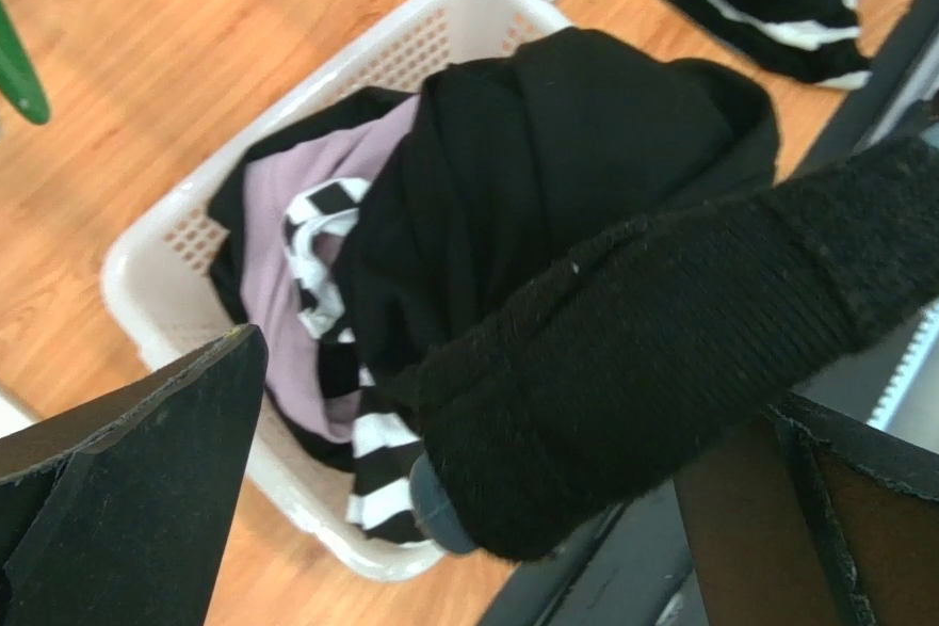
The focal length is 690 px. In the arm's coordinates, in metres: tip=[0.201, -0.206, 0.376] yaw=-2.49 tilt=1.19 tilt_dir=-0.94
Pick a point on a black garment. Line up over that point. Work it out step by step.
Black garment: pixel (573, 134)
Spot straight below the gripper: (423, 439)
Gap right in the picture ≈ 0.058 m
Gap up in the picture ≈ 0.119 m
Picture right, in the arm's axes = (cos(yaw), sin(yaw)) = (cos(-2.49), sin(-2.49)) = (-0.795, -0.606)
Picture up, in the arm's axes = (-sin(yaw), cos(yaw)) = (0.606, -0.795)
Move = gap right × picture right + gap up × picture up = 0.058 × (-0.795, -0.606) + 0.119 × (0.606, -0.795) = (0.026, -0.130) m
Goal = tip + move = (0.201, -0.206) + (0.026, -0.130) = (0.227, -0.336) m
Distance to move = √(0.026² + (-0.130)²) = 0.133 m
Lined up before the move (within 0.02 m)? 0.133 ≥ 0.02, so no
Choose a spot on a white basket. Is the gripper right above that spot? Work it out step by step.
White basket: pixel (474, 14)
Spot straight below the gripper: (423, 439)
Gap right in the picture ≈ 0.027 m
Gap up in the picture ≈ 0.298 m
Picture right, in the arm's axes = (cos(yaw), sin(yaw)) = (cos(-2.49), sin(-2.49)) = (-0.795, -0.606)
Picture up, in the arm's axes = (-sin(yaw), cos(yaw)) = (0.606, -0.795)
Move = gap right × picture right + gap up × picture up = 0.027 × (-0.795, -0.606) + 0.298 × (0.606, -0.795) = (0.159, -0.253) m
Goal = tip + move = (0.201, -0.206) + (0.159, -0.253) = (0.360, -0.459) m
Distance to move = √(0.159² + (-0.253)²) = 0.299 m
Lined up (within 0.02 m)? 0.299 ≥ 0.02, so no
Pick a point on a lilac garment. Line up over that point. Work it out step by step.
Lilac garment: pixel (351, 153)
Spot straight below the gripper: (423, 439)
Gap right in the picture ≈ -0.049 m
Gap up in the picture ≈ 0.152 m
Picture right, in the arm's axes = (cos(yaw), sin(yaw)) = (cos(-2.49), sin(-2.49)) = (-0.795, -0.606)
Picture up, in the arm's axes = (-sin(yaw), cos(yaw)) = (0.606, -0.795)
Move = gap right × picture right + gap up × picture up = -0.049 × (-0.795, -0.606) + 0.152 × (0.606, -0.795) = (0.131, -0.091) m
Goal = tip + move = (0.201, -0.206) + (0.131, -0.091) = (0.332, -0.297) m
Distance to move = √(0.131² + (-0.091)²) = 0.160 m
Lined up before the move (within 0.02 m)? 0.160 ≥ 0.02, so no
